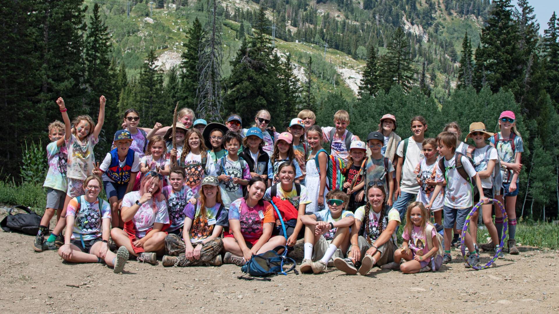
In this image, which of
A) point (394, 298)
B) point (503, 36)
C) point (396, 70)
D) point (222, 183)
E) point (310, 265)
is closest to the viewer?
point (394, 298)

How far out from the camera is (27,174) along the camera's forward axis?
11.0 m

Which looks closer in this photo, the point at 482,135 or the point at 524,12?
the point at 482,135

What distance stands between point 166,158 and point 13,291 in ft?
8.94

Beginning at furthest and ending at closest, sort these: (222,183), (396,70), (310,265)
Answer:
(396,70) → (222,183) → (310,265)

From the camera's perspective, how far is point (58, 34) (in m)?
36.5

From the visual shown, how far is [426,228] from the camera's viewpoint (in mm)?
5891

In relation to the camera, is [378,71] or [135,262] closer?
[135,262]

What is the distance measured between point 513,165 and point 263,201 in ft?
12.3

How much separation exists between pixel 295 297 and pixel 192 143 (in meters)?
2.98

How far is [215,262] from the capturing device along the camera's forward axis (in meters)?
6.25

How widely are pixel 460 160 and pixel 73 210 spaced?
5228 millimetres

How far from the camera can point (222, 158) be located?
7008 mm

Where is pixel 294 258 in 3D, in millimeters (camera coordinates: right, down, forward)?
(218, 1482, 6820)

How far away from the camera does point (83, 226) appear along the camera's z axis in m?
6.27

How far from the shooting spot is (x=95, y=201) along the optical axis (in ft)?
20.9

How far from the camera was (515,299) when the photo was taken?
495 centimetres

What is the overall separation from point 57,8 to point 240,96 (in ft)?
55.1

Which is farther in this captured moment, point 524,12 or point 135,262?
point 524,12

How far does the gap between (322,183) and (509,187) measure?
2860mm

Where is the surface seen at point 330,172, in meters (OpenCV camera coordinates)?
(0.75, 0.23, 6.95)

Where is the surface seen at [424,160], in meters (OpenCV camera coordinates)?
(2.08, 0.05, 6.75)

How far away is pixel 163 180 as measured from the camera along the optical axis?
687 cm
